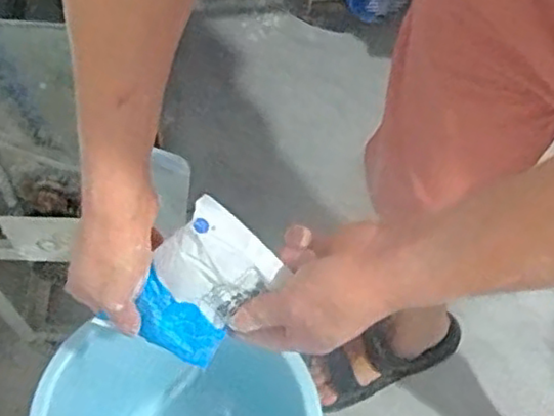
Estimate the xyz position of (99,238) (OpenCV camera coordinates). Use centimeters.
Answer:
(-12.8, 2.2, 49.4)

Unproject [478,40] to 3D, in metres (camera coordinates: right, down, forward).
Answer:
(0.158, -0.131, 0.601)

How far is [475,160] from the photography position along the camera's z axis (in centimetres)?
71.1

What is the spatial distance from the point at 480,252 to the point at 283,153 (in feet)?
3.27

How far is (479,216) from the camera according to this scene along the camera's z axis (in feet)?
1.41

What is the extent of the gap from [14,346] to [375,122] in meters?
0.81

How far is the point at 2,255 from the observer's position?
89.8 centimetres

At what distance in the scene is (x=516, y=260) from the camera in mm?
409

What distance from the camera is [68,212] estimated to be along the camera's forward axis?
841 millimetres

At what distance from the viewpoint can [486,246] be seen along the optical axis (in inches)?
16.51

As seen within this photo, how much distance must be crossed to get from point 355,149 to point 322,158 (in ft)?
0.22

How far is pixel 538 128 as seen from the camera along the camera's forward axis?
0.71m

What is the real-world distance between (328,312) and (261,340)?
0.10 meters

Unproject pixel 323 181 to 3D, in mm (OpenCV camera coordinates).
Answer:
(82, -46, 1373)

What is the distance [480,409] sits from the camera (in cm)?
120.9

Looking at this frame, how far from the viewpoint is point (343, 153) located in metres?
1.41

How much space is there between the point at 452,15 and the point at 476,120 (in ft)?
0.35
